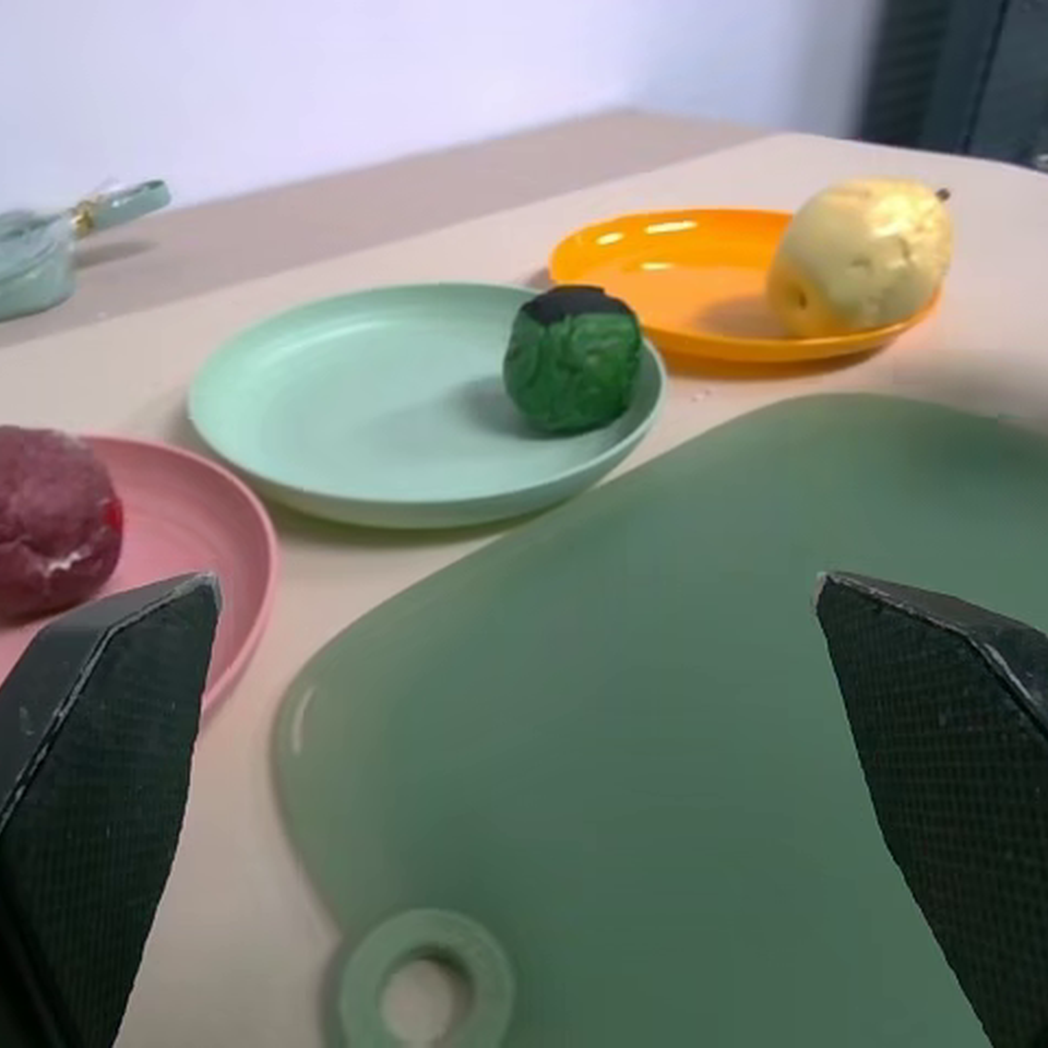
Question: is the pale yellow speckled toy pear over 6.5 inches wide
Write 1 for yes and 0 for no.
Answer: 0

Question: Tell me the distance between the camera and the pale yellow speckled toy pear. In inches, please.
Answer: 15.1

